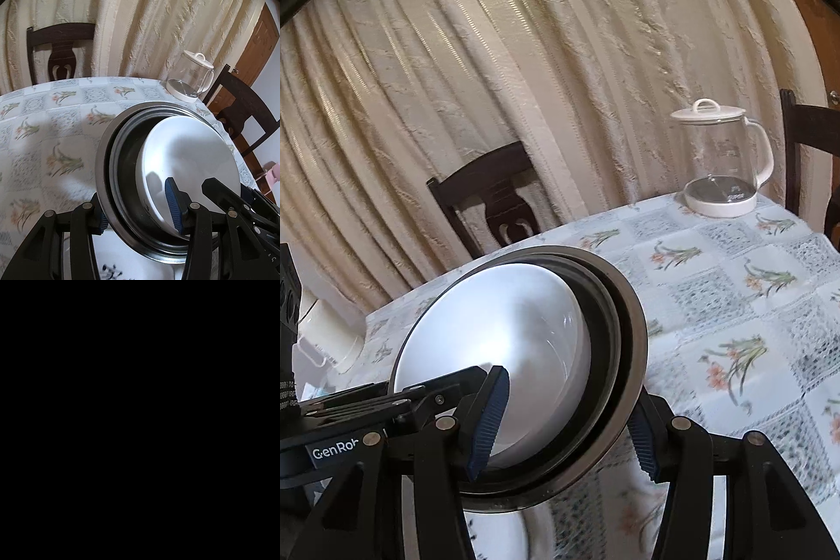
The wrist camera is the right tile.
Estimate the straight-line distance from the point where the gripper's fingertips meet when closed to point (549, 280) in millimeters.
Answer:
50

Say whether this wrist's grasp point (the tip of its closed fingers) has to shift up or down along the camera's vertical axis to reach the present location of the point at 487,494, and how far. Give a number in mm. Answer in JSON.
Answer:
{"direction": "down", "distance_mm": 40}

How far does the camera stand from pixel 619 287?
0.129 m

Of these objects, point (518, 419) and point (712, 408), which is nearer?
point (518, 419)

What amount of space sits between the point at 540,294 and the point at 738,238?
0.349 meters

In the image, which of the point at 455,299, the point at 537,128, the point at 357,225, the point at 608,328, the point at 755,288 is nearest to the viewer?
the point at 608,328

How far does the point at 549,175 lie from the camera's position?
0.648m

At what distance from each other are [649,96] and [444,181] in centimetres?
68.2

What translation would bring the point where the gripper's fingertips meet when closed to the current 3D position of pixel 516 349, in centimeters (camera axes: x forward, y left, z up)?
(3.7, 3.1, 0.4)

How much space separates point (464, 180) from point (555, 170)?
30.8cm

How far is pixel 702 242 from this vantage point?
0.365 m

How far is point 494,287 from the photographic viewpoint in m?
0.161

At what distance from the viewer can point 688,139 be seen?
1.288ft

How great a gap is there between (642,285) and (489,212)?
0.615 meters

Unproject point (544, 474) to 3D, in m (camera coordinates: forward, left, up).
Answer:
(0.080, 0.006, -0.072)

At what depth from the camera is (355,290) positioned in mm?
947

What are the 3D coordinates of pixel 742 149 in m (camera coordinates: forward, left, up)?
(0.365, -0.337, 0.254)

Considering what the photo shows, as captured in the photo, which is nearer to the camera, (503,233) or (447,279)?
(447,279)

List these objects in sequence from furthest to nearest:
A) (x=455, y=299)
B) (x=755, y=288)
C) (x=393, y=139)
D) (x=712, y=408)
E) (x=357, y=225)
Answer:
(x=357, y=225)
(x=393, y=139)
(x=755, y=288)
(x=712, y=408)
(x=455, y=299)

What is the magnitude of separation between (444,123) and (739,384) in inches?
35.69

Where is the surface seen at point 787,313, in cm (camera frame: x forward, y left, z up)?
(21.3, -25.4, -3.1)

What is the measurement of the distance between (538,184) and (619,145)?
28.2 cm

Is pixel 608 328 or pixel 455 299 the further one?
pixel 455 299

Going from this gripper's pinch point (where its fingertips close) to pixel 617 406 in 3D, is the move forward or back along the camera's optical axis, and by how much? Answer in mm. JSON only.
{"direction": "back", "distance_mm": 35}

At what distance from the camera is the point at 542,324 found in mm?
155

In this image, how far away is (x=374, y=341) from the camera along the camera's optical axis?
0.540 meters

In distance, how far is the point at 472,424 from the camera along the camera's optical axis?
7.3 centimetres
